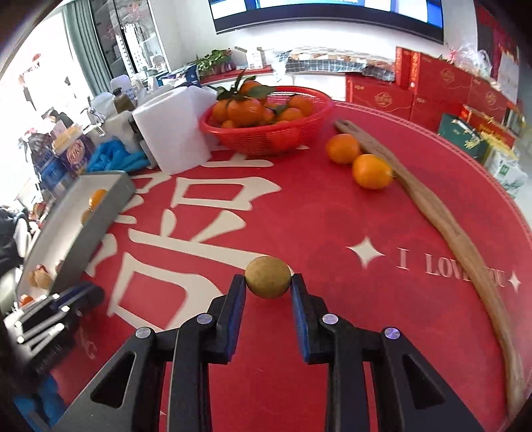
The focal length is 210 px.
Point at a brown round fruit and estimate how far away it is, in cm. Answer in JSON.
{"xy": [268, 276], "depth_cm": 11.0}
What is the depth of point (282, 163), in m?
0.222
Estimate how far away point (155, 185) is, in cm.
24.1
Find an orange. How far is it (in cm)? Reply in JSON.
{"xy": [372, 173], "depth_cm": 16.0}
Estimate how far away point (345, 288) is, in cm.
12.9
